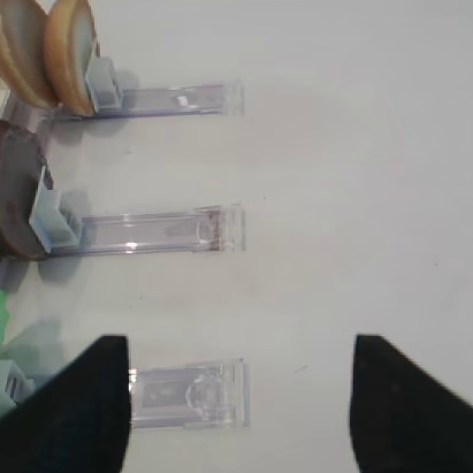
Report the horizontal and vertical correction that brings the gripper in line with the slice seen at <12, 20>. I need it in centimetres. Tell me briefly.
Translate 15.1 centimeters to the left and 7.5 centimeters up.

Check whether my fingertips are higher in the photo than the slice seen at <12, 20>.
No.

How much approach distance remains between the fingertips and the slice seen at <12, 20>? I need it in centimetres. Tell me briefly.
Approx. 30.8 centimeters.

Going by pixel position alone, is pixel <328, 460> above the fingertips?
No.

